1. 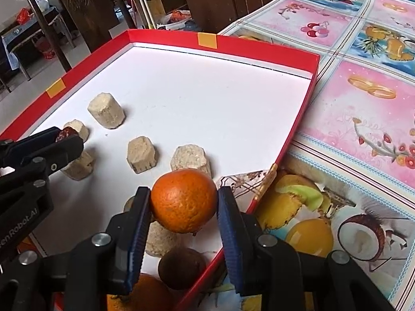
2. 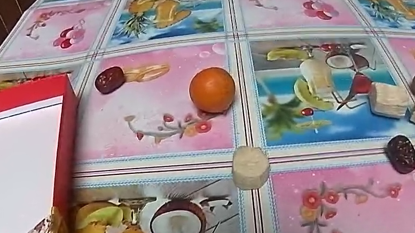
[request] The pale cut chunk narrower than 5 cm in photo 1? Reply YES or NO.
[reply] YES
